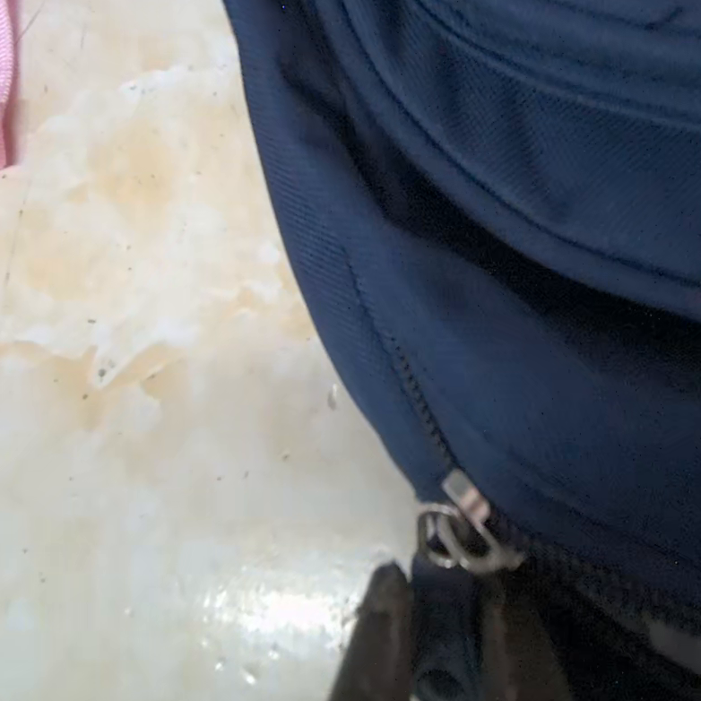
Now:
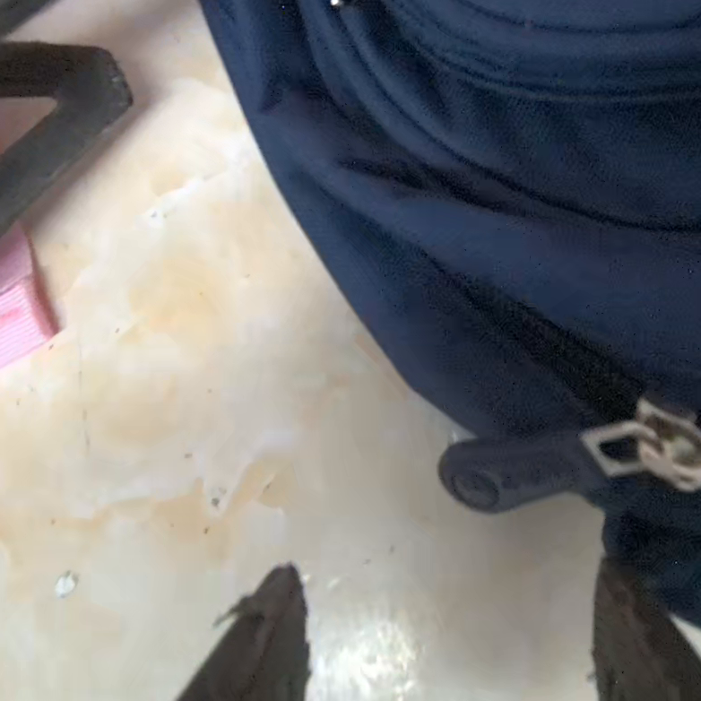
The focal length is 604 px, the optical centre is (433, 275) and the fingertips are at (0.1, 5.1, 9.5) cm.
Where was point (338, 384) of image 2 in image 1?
[247, 302]
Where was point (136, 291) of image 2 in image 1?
[95, 153]
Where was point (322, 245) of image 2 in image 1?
[266, 168]
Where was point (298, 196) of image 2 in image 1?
[252, 109]
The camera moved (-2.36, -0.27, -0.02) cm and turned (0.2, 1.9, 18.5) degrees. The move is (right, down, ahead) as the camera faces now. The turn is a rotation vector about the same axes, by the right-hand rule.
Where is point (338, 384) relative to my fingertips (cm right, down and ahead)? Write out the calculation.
In image 1: (247, 302)
Lens distortion: small
With the camera's turn undone = (247, 302) rotated by (-0.2, -1.9, -18.5) degrees = (244, 366)
Disparity in x = 244 − 338 = -94 px
Pixels from centre = 244 − 433 = -189 px
Depth = (focal length × move right − pixels from centre × move ahead) ÷ disparity = (604 × (-2.36) − (-189) × (-0.02)) ÷ (-94) = (-1425.44 − 3.78) ÷ (-94) = -1429.22 ÷ (-94) = 15.2 cm
Right of the camera = (x − centre x) × depth ÷ focal length = (338 − 433) × 15.2 ÷ 604 = -2.4 cm
Down from the camera = (y − centre y) × depth ÷ focal length = (384 − 275) × 15.2 ÷ 604 = 2.7 cm
Offset = (right, down, depth) − fingertips = (-2.4, 2.7, 15.2) − (0.1, 5.1, 9.5) = (-2.5, -2.4, 5.7) cm
Is that point where the fingertips would close? no
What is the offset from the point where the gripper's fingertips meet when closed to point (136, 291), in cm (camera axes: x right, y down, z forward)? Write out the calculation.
In image 1: (95, 153)
Lens distortion: small
With the camera's turn undone = (95, 153) rotated by (-0.2, -1.9, -18.5) degrees = (47, 272)
Disparity in x = 47 − 136 = -89 px
Pixels from centre = 47 − 433 = -386 px
Depth = (focal length × move right − pixels from centre × move ahead) ÷ disparity = (604 × (-2.36) − (-386) × (-0.02)) ÷ (-89) = (-1425.44 − 7.72) ÷ (-89) = -1433.16 ÷ (-89) = 16.1 cm
Right of the camera = (x − centre x) × depth ÷ focal length = (136 − 433) × 16.1 ÷ 604 = -7.9 cm
Down from the camera = (y − centre y) × depth ÷ focal length = (291 − 275) × 16.1 ÷ 604 = 0.4 cm
Offset = (right, down, depth) − fingertips = (-7.9, 0.4, 16.1) − (0.1, 5.1, 9.5) = (-8.0, -4.7, 6.6) cm
Is that point where the fingertips would close? no
